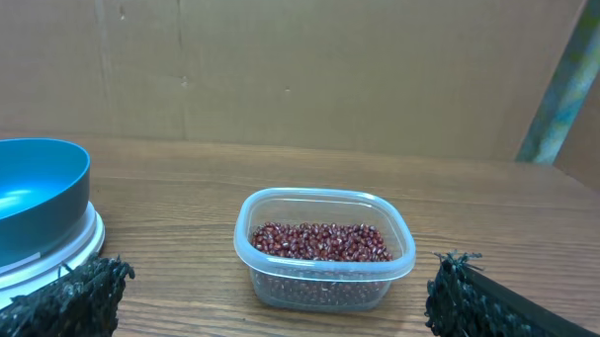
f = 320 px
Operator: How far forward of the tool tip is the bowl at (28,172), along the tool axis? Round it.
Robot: Around 24 cm forward.
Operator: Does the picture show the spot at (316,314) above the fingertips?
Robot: No.
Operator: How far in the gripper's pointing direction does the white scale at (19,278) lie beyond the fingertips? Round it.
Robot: Roughly 12 cm.
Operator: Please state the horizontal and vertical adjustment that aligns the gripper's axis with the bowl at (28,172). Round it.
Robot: You'd move 28 cm left and 9 cm down.
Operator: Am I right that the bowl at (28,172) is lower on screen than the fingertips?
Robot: No.
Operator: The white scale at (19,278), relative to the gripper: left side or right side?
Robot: For the white scale at (19,278), it's left.
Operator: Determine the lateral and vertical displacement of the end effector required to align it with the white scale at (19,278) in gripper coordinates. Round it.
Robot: Go 22 cm left and 13 cm down.
